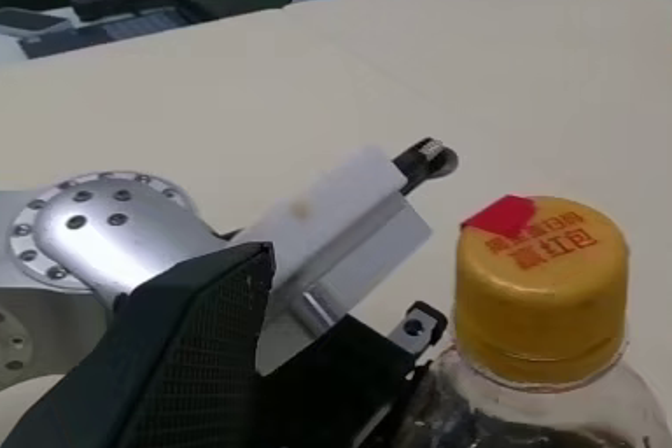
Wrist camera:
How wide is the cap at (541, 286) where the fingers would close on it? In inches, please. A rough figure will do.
1 in.
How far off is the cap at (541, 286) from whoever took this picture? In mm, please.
100 mm.
